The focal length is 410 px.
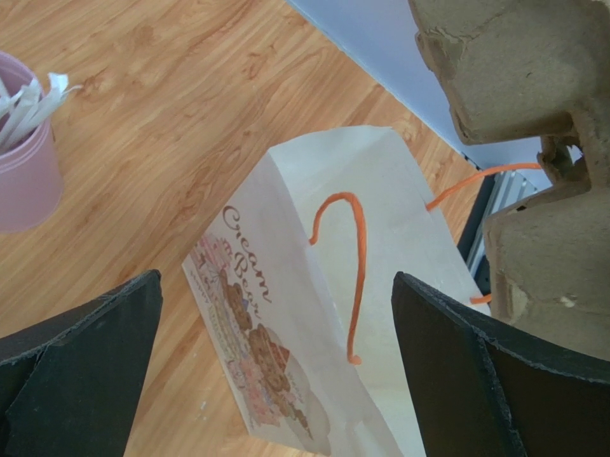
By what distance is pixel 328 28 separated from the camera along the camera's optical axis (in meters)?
0.74

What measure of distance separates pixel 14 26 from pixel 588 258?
0.62 metres

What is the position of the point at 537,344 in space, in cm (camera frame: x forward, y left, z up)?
(8.8, -4.8, -2.4)

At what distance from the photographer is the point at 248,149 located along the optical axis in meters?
0.57

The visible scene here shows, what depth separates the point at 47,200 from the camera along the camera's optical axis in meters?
0.40

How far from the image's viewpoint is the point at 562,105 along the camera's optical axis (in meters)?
0.14

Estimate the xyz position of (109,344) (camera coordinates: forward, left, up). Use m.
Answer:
(0.099, 0.049, -0.029)

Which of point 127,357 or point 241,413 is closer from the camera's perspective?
point 127,357

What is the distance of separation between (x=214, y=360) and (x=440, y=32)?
0.41m

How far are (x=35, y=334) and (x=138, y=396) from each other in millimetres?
45

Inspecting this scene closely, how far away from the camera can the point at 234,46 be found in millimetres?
615

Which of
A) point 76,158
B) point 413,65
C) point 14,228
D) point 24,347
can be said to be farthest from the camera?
point 413,65

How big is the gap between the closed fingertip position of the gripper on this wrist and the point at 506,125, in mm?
101

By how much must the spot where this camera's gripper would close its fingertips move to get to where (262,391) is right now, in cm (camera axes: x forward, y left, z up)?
(21.3, 2.7, -12.4)

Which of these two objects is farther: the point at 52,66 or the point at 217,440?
the point at 52,66

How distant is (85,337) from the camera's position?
87 millimetres

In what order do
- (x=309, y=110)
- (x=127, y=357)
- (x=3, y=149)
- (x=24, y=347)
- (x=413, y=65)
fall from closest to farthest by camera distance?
(x=24, y=347)
(x=127, y=357)
(x=3, y=149)
(x=309, y=110)
(x=413, y=65)

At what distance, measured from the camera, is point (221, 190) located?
0.53 metres

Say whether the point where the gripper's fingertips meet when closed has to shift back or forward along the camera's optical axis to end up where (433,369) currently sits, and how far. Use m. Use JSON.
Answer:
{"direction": "back", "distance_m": 0.038}

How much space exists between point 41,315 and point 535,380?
454 mm

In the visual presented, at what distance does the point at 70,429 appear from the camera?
8.0 centimetres

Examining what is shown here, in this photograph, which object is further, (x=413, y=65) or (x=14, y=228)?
(x=413, y=65)

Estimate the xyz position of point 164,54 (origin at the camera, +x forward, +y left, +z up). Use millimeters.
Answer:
(558, 194, 241)

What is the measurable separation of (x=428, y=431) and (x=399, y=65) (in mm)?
717

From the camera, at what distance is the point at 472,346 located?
90 millimetres

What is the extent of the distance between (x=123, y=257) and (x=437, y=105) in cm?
58.1

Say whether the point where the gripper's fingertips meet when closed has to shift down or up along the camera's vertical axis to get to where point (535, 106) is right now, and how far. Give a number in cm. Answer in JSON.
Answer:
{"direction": "up", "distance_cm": 6.1}
